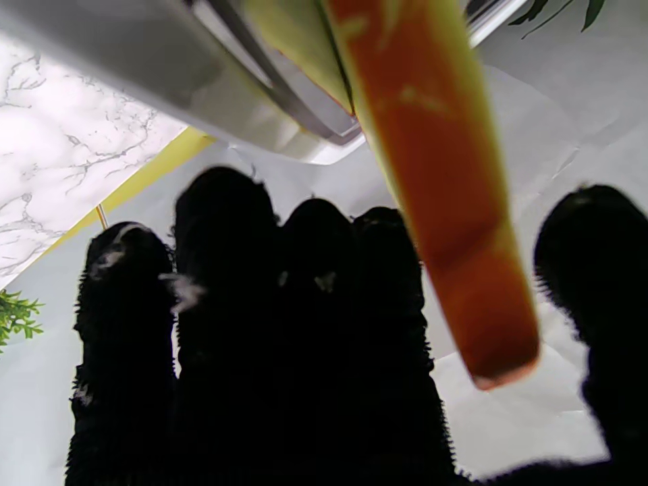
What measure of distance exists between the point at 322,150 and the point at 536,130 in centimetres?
63.7

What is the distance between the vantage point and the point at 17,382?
1.782 ft

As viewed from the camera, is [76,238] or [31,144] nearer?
[31,144]

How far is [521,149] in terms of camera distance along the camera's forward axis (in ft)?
2.120

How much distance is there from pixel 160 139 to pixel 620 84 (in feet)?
2.333

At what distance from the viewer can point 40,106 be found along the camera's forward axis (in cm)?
24.0

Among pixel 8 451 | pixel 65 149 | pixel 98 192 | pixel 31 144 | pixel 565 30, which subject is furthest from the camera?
pixel 565 30

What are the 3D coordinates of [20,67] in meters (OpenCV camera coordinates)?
(-0.178, -0.103, 0.207)

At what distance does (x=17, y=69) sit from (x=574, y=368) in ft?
2.432

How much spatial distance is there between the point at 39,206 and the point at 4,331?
34.9 centimetres

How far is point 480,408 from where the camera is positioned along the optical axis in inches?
24.32

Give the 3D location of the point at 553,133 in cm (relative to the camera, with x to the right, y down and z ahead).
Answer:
(38.1, -18.2, 63.2)

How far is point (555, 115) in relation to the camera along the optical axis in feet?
2.083

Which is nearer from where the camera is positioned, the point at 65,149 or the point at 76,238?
the point at 65,149

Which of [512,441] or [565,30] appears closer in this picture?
[512,441]

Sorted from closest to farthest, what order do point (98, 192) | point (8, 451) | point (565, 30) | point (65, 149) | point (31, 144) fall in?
point (31, 144) → point (65, 149) → point (98, 192) → point (8, 451) → point (565, 30)

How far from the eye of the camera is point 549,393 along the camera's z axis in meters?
0.589

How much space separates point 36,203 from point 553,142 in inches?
28.53

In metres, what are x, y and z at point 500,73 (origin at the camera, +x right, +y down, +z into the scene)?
(0.312, -0.300, 0.670)

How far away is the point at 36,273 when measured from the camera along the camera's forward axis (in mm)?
552

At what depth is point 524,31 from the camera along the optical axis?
0.671 metres

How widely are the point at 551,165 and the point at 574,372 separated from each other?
33.2cm

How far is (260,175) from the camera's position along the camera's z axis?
0.702 m
